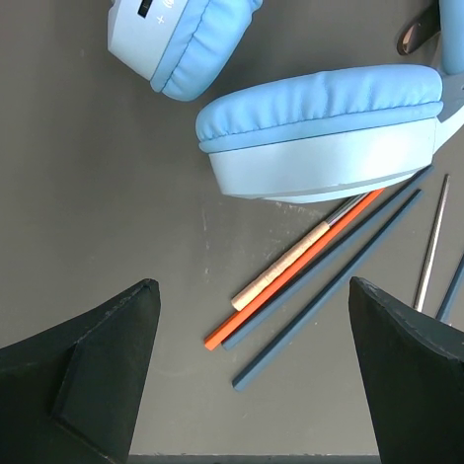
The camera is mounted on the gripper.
Looking down the gripper's axis, the fingertips are behind the headphones by four centimetres.
Looking down the gripper's axis, the fingertips are behind the orange chopstick by four centimetres.
Taken left-right from the claw, the headphones is located three centimetres to the right.
